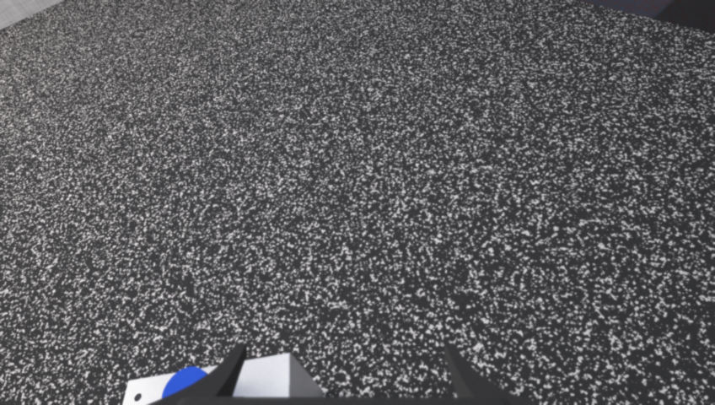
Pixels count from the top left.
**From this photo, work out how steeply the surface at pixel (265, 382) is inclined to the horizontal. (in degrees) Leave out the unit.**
0

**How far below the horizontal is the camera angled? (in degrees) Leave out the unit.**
49

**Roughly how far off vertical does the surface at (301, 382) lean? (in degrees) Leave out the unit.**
0

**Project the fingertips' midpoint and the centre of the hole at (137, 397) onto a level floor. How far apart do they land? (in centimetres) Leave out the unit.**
12

